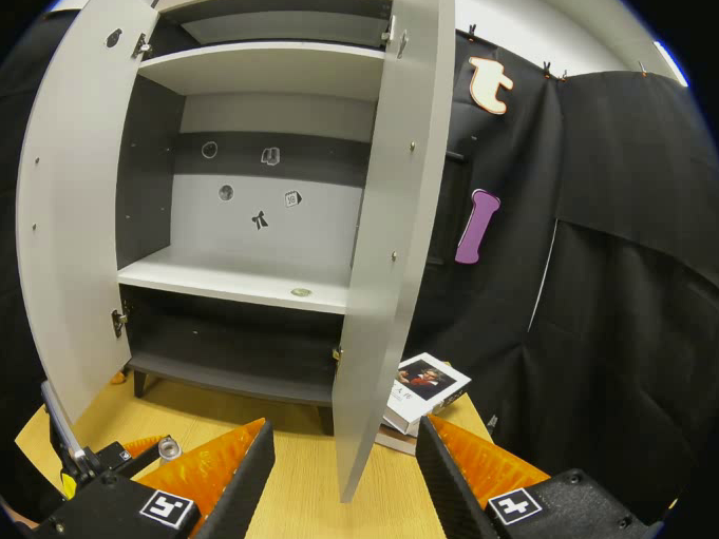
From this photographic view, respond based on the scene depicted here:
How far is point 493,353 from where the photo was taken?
1193mm

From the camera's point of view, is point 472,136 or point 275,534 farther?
point 472,136

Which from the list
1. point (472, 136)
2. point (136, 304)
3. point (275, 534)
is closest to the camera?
point (275, 534)

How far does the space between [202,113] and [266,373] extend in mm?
721

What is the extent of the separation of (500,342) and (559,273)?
1.322ft

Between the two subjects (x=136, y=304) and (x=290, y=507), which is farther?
(x=136, y=304)

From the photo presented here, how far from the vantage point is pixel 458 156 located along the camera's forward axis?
968mm

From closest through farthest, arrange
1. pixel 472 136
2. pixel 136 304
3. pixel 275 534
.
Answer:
pixel 275 534
pixel 136 304
pixel 472 136

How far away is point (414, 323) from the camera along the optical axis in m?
1.123

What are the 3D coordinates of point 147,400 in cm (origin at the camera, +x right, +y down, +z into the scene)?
(-48.0, 31.7, 53.9)

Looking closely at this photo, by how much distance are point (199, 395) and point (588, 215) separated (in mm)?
1363

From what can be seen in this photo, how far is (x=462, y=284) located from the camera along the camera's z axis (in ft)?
3.630

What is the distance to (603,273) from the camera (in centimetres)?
82.5

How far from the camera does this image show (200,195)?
2.251ft

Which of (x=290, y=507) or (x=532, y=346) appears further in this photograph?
(x=532, y=346)

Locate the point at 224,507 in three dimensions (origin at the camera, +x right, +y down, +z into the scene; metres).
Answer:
(-0.041, 0.081, 0.063)

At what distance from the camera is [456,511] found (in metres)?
0.071

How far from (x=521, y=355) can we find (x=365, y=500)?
1.027 meters

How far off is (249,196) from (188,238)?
198 mm

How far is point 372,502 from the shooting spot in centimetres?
39.8

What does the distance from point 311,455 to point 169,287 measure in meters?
0.441

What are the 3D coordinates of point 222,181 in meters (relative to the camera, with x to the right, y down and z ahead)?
(-0.316, -0.248, 0.680)

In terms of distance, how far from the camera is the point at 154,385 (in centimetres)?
59.8
